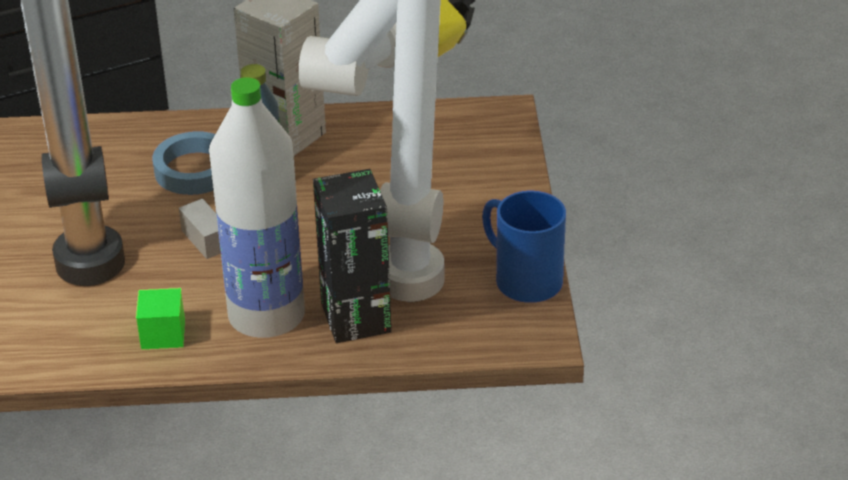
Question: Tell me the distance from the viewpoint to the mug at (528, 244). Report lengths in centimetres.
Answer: 198 centimetres.

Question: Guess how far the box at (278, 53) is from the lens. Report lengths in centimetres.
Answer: 216 centimetres.

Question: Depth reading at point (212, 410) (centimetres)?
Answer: 313 centimetres.

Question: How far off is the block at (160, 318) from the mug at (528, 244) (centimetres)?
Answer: 42 centimetres.

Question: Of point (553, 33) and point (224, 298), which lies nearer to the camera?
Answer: Point (224, 298).

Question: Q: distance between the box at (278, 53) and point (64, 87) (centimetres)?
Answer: 34 centimetres.

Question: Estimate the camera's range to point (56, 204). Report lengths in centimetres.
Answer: 200 centimetres.

